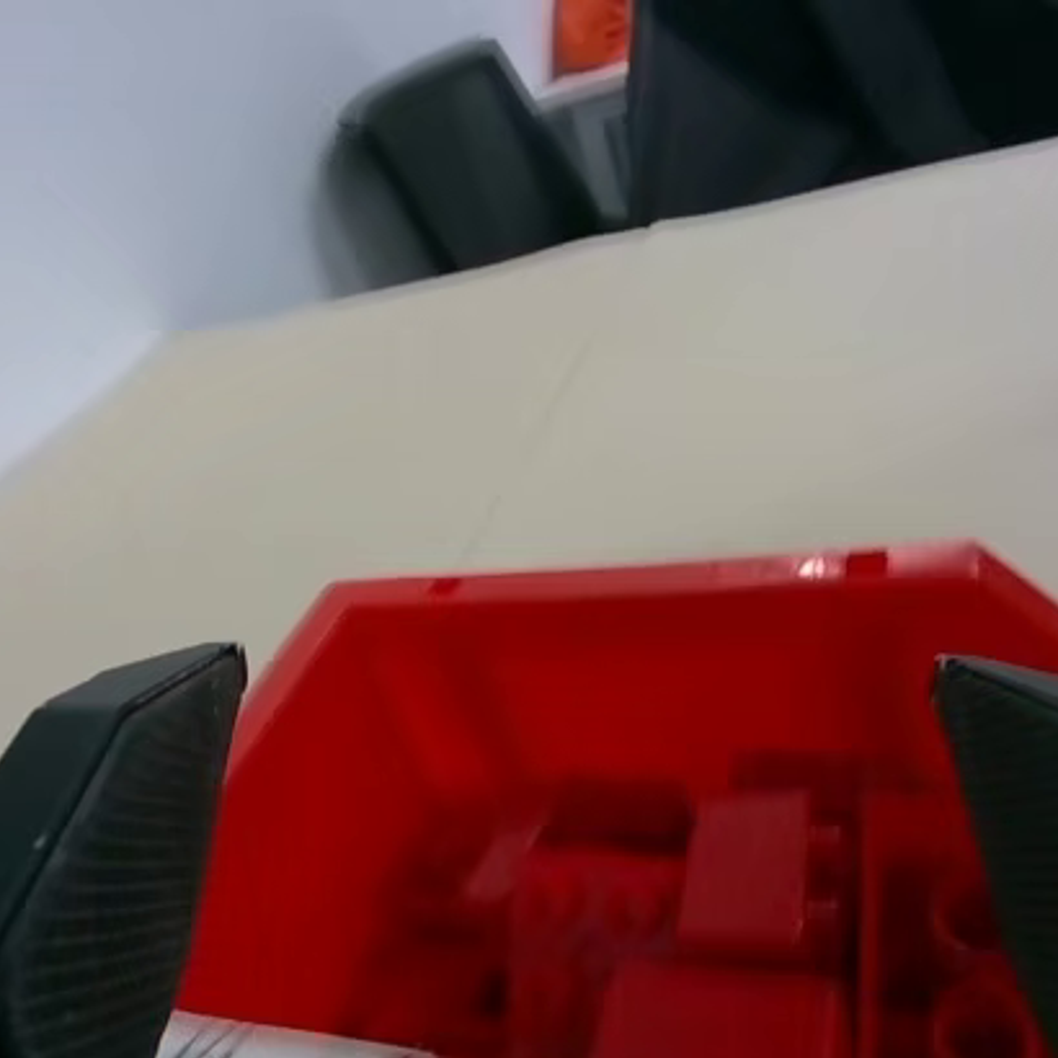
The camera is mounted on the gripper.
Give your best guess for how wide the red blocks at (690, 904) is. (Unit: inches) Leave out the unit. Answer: 1.1
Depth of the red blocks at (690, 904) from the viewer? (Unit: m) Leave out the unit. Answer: 0.175
